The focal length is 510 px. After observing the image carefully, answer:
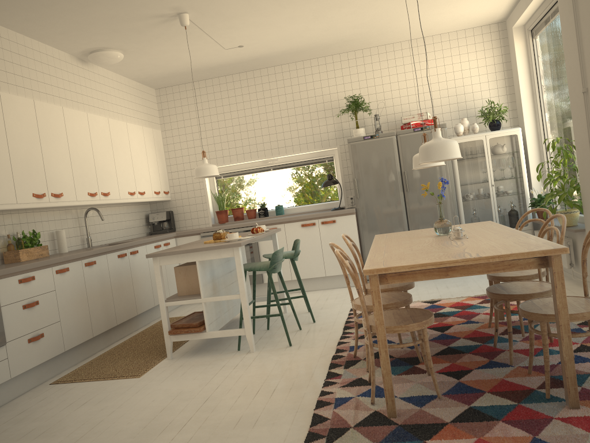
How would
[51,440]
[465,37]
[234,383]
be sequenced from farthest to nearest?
[465,37]
[234,383]
[51,440]

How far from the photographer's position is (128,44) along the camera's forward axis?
5100 mm

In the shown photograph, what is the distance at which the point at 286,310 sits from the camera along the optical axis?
5.20 m

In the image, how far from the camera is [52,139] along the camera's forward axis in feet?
15.4

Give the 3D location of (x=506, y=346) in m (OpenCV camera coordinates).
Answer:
(1.36, 0.83, 3.29)

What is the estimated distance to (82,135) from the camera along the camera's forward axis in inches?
203

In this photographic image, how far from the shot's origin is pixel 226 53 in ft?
19.2

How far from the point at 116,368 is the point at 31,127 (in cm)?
220

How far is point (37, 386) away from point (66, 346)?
39cm

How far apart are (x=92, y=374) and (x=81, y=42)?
10.1 ft

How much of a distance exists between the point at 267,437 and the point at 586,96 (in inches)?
137

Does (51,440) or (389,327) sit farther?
(51,440)

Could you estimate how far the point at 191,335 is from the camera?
13.3ft

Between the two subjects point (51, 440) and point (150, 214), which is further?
point (150, 214)

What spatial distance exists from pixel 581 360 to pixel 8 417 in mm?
3497

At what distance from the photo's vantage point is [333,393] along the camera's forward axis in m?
2.87

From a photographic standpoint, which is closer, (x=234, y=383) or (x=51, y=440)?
(x=51, y=440)

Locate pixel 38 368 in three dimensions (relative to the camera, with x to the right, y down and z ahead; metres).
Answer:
(-1.96, 1.15, 3.91)

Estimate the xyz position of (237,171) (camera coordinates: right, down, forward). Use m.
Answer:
(-0.80, -0.64, 7.03)

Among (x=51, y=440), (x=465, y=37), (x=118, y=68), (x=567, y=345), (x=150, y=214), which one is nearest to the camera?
(x=567, y=345)

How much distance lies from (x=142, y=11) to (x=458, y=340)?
3663 millimetres

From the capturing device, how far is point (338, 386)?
298 centimetres

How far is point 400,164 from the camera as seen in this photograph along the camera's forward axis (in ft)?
20.5
